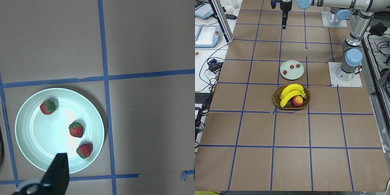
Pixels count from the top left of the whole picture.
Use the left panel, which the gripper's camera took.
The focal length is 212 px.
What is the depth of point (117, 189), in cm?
51.3
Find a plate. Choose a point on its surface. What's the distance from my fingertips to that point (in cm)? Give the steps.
Where the fingertips would meet: at (131, 158), depth ≈ 15.9 cm
Plate: at (36, 139), depth ≈ 48.4 cm
Ahead = object depth − fingertip depth = 48.4 − 15.9 = 32.5 cm
Right of the fingertips ≈ -19.4 cm
Down from the fingertips ≈ 3.5 cm
Distance = √(ahead² + right² + down²) = √(32.5² + (-19.4)² + 3.5²) = 38.0 cm
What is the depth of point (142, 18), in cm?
43.5
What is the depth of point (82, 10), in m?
0.43
